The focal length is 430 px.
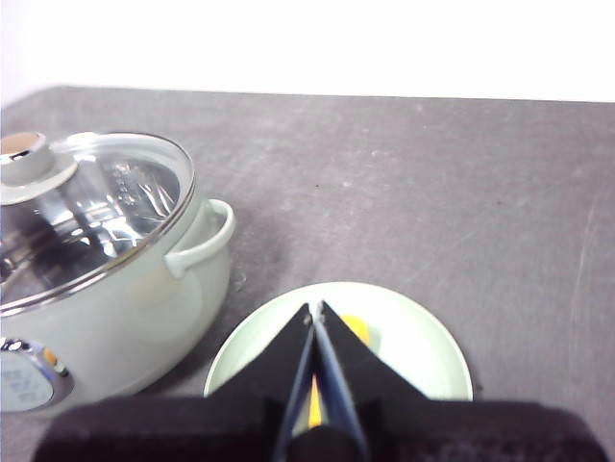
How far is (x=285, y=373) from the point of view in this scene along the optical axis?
8.7 cm

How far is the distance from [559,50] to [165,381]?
67.8cm

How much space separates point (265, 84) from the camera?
33.23 inches

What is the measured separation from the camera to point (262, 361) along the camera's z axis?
0.09 metres

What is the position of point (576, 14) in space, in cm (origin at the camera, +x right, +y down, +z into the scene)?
(36.2, -29.8, 60.1)

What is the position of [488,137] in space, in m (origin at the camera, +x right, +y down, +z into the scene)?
(0.248, -0.132, 0.622)

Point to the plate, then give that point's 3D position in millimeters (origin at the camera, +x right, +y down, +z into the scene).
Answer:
(423, 342), at (90, 94, 361)

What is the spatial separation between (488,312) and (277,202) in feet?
0.95

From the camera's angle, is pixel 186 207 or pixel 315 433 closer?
pixel 315 433

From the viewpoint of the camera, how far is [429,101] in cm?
73.8

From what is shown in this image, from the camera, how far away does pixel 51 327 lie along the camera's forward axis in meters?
0.28

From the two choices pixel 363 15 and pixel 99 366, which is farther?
pixel 363 15

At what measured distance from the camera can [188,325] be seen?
35.4 centimetres

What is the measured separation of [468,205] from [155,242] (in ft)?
1.18

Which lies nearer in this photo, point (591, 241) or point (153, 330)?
point (153, 330)

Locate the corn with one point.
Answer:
(354, 328)

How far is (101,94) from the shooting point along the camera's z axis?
951 mm

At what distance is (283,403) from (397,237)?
0.42m

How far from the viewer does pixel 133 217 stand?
449 mm
